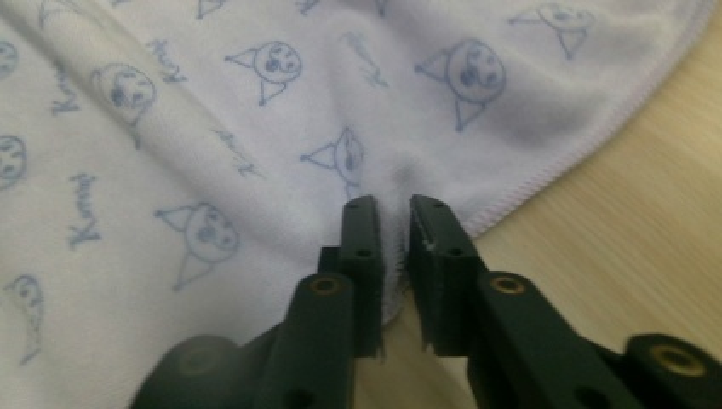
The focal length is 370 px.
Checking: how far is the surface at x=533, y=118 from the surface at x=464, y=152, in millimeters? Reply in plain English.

Taking depth into account, the surface at x=533, y=118 and the surface at x=464, y=152 are 23 mm apart.

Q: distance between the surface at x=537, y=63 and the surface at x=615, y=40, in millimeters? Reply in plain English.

A string stretched from the surface at x=537, y=63 to the surface at x=615, y=40 would measure 31 mm.

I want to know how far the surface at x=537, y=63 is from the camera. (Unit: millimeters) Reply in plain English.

The camera is separated from the surface at x=537, y=63 by 120 mm.

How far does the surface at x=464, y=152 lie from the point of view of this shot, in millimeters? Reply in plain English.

The z-distance from the camera to the surface at x=464, y=152 is 113 mm.

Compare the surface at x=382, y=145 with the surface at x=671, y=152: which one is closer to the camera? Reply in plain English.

Looking at the surface at x=382, y=145 and the surface at x=671, y=152, what sits nearer the lens is the surface at x=382, y=145.

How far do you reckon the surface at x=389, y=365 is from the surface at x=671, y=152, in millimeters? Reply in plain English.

A string stretched from the surface at x=389, y=365 to the surface at x=671, y=152 would measure 125 mm.

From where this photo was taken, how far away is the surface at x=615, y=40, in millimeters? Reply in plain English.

The surface at x=615, y=40 appears at a camera distance of 125 mm.

